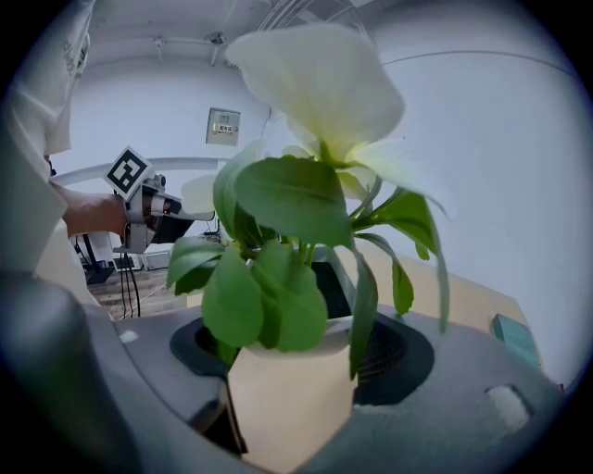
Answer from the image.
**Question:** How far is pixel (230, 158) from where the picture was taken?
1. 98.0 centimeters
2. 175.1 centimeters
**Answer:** 2

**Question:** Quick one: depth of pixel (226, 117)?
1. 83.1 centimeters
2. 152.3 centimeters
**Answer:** 2

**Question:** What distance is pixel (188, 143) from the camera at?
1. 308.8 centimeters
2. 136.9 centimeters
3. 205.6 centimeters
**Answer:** 2

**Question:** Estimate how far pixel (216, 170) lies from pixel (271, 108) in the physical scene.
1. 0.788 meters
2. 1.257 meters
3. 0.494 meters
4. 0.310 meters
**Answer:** 2

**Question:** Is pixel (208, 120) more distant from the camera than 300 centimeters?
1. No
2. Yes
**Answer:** 1

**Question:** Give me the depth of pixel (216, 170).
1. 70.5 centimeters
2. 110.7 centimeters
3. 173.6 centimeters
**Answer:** 3

